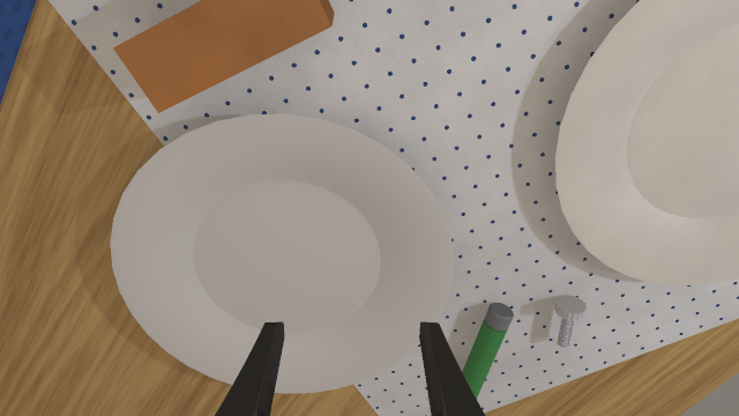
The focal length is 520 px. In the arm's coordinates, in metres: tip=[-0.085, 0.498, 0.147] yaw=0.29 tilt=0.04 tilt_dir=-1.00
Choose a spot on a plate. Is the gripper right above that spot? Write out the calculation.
Plate: at (282, 250)
Going straight down, the gripper lands at: (352, 105)
Offset right in the picture ≈ -0.042 m
Offset up in the picture ≈ -0.091 m
Picture right, in the arm's axes = (cos(yaw), sin(yaw)) = (cos(0.29), sin(0.29)) = (0.958, 0.286)
Picture up, in the arm's axes = (-sin(yaw), cos(yaw)) = (-0.286, 0.958)
Move = offset right × picture right + offset up × picture up = -0.042 × (0.958, 0.286) + (-0.091) × (-0.286, 0.958) = (-0.014, -0.099) m
Goal = tip + move = (-0.085, 0.498) + (-0.014, -0.099) = (-0.099, 0.399) m
Distance to move = √((-0.014)² + (-0.099)²) = 0.100 m
Lined up (within 0.02 m)? 0.100 ≥ 0.02, so no
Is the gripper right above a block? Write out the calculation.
Block: at (216, 43)
Going straight down, the gripper lands at: (352, 105)
Offset right in the picture ≈ -0.058 m
Offset up in the picture ≈ 0.038 m
Picture right, in the arm's axes = (cos(yaw), sin(yaw)) = (cos(0.29), sin(0.29)) = (0.958, 0.286)
Picture up, in the arm's axes = (-sin(yaw), cos(yaw)) = (-0.286, 0.958)
Move = offset right × picture right + offset up × picture up = -0.058 × (0.958, 0.286) + 0.038 × (-0.286, 0.958) = (-0.066, 0.020) m
Goal = tip + move = (-0.085, 0.498) + (-0.066, 0.020) = (-0.151, 0.518) m
Distance to move = √((-0.066)² + 0.020²) = 0.069 m
Lined up (within 0.02 m)? 0.069 ≥ 0.02, so no
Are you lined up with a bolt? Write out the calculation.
Bolt: at (569, 313)
Going straight down, the gripper lands at: (352, 105)
Offset right in the picture ≈ 0.139 m
Offset up in the picture ≈ -0.129 m
Picture right, in the arm's axes = (cos(yaw), sin(yaw)) = (cos(0.29), sin(0.29)) = (0.958, 0.286)
Picture up, in the arm's axes = (-sin(yaw), cos(yaw)) = (-0.286, 0.958)
Move = offset right × picture right + offset up × picture up = 0.139 × (0.958, 0.286) + (-0.129) × (-0.286, 0.958) = (0.170, -0.084) m
Goal = tip + move = (-0.085, 0.498) + (0.170, -0.084) = (0.085, 0.414) m
Distance to move = √(0.170² + (-0.084)²) = 0.190 m
Lined up (within 0.02 m)? 0.190 ≥ 0.02, so no
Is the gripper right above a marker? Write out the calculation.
Marker: at (486, 344)
Going straight down, the gripper lands at: (352, 105)
Offset right in the picture ≈ 0.089 m
Offset up in the picture ≈ -0.158 m
Picture right, in the arm's axes = (cos(yaw), sin(yaw)) = (cos(0.29), sin(0.29)) = (0.958, 0.286)
Picture up, in the arm's axes = (-sin(yaw), cos(yaw)) = (-0.286, 0.958)
Move = offset right × picture right + offset up × picture up = 0.089 × (0.958, 0.286) + (-0.158) × (-0.286, 0.958) = (0.130, -0.126) m
Goal = tip + move = (-0.085, 0.498) + (0.130, -0.126) = (0.045, 0.372) m
Distance to move = √(0.130² + (-0.126)²) = 0.181 m
Lined up (within 0.02 m)? 0.181 ≥ 0.02, so no
